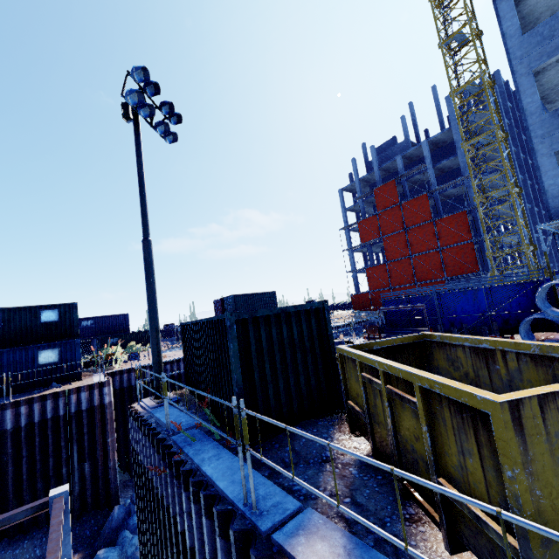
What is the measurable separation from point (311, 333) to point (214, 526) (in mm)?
3678

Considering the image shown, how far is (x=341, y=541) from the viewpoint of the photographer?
2.95 meters

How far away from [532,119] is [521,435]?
17048 mm

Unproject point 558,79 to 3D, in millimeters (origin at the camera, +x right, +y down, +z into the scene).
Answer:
(14314, -10237, 14336)

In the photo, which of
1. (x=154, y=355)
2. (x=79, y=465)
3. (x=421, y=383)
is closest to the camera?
(x=421, y=383)

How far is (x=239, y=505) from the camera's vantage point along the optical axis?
3.75 metres

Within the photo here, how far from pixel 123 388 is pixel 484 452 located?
22.8 meters

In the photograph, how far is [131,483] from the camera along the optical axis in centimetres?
1886

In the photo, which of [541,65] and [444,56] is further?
[444,56]

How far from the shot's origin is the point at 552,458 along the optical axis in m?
1.86

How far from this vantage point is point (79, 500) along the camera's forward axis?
14.6m

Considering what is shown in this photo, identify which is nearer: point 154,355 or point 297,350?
point 297,350

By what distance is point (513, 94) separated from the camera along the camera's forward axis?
44219mm

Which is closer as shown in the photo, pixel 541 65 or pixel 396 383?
pixel 396 383

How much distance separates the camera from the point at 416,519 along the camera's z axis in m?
3.13

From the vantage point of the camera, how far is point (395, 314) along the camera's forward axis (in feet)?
53.3

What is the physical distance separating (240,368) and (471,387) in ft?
13.0

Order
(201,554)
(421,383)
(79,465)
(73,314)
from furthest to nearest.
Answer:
(73,314) > (79,465) > (201,554) > (421,383)

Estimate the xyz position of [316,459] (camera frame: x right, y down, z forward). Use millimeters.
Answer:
(612, 2972, 4605)

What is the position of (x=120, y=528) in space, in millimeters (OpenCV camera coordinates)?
(-7666, 12058, 13516)

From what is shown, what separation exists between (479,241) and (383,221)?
1319 centimetres

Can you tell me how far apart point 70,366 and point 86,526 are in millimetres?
8412

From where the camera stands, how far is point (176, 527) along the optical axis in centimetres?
554
